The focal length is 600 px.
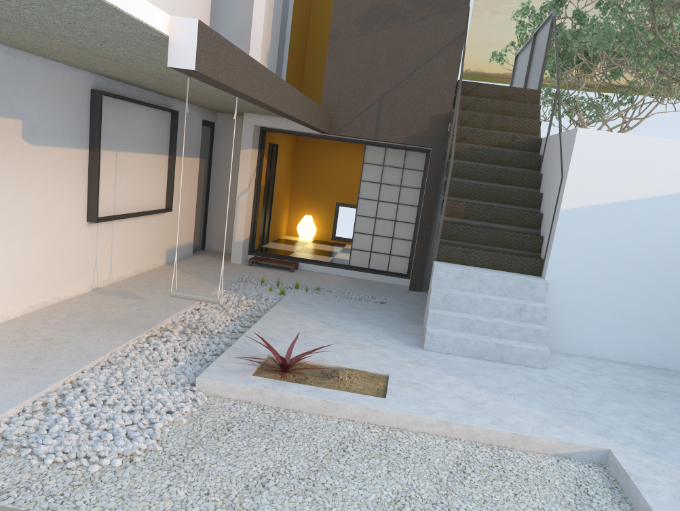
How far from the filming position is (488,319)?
5794mm

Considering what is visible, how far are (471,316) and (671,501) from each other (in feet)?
9.01

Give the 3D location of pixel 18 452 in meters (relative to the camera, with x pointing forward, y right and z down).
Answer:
(3.13, -1.72, 1.05)

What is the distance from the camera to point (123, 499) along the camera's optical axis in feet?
9.26

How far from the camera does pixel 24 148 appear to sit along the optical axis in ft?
16.6

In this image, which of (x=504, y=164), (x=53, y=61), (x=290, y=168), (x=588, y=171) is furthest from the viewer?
(x=290, y=168)

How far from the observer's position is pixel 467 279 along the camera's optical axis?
20.0 ft

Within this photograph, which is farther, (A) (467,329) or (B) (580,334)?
(B) (580,334)

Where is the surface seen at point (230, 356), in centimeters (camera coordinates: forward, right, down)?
(475, -88, 81)

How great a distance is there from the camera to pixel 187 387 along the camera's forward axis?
420 centimetres

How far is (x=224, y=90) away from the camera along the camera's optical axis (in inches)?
167

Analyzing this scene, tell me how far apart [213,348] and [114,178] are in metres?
2.54

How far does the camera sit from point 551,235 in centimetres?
623

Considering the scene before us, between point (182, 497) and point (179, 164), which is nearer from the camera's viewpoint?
point (182, 497)

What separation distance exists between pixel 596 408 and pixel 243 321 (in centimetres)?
336

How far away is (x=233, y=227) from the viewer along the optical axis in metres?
9.88

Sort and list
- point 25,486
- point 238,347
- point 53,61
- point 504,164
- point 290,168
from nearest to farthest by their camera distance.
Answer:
point 25,486 < point 238,347 < point 53,61 < point 504,164 < point 290,168

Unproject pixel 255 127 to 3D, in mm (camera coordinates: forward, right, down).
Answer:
(8902, -1224, -1840)

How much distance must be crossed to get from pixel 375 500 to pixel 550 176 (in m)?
4.77

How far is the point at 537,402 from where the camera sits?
4.61 m

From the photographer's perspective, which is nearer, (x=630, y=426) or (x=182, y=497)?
(x=182, y=497)

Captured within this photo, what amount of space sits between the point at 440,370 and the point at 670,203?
2.93m

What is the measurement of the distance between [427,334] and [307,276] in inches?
139
